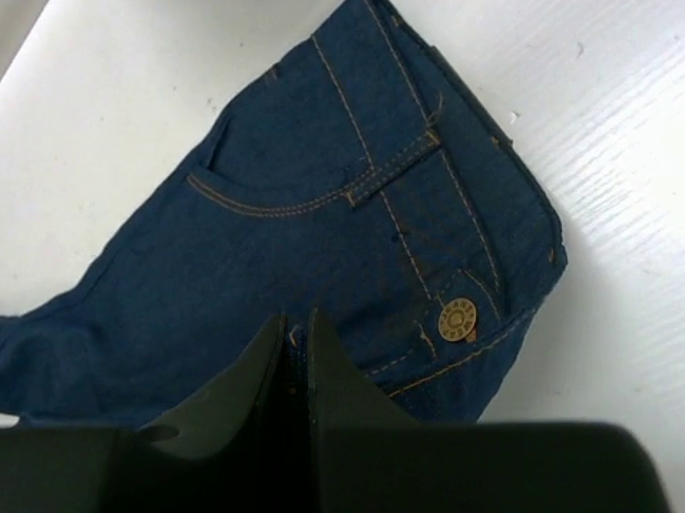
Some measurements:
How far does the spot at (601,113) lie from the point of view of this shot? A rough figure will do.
I'd say 244 millimetres.
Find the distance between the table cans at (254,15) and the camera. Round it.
I can't find the table cans in this picture.
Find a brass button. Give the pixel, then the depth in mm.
(456,318), 268 millimetres
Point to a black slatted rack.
No black slatted rack in view, so I can't say.
